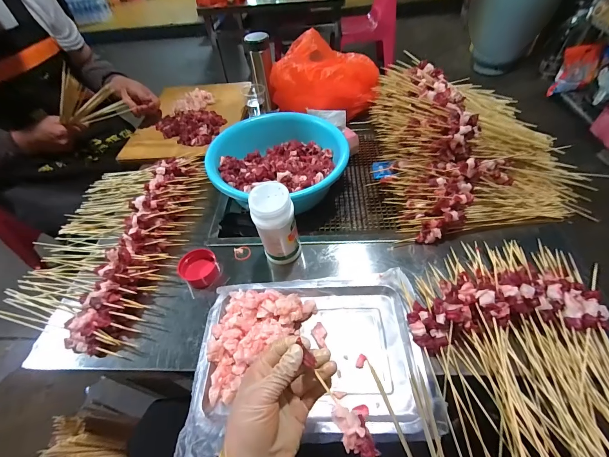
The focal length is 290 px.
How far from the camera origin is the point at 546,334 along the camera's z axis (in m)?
0.384

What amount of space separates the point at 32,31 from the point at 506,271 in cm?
118.8

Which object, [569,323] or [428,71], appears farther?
[428,71]

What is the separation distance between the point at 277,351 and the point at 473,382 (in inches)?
11.09

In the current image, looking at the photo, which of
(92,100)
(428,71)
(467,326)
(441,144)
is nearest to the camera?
(467,326)

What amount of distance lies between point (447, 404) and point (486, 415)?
5.1 cm

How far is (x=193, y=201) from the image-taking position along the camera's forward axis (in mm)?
640

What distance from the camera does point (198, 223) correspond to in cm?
62.1

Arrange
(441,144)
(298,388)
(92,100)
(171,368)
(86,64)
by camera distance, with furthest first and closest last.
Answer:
(86,64)
(92,100)
(441,144)
(171,368)
(298,388)

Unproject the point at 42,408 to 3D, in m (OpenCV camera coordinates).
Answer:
(-0.845, 0.579, 0.929)

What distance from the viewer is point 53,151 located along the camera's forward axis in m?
0.775

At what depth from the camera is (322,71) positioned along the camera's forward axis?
25.99 inches

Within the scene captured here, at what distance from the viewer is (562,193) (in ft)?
1.884

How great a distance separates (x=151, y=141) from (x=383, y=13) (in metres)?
1.873

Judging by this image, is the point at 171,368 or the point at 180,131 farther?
the point at 180,131

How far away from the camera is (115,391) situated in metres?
0.948

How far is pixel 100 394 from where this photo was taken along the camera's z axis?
3.031 ft

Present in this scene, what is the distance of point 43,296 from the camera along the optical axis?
0.516 meters

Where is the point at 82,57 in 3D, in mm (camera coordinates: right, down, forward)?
(-688, -530, 891)

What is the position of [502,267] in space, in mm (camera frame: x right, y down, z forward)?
(279, 56, 406)

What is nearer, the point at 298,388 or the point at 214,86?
the point at 298,388

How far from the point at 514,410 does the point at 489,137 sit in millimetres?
447

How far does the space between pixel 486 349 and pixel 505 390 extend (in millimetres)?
50
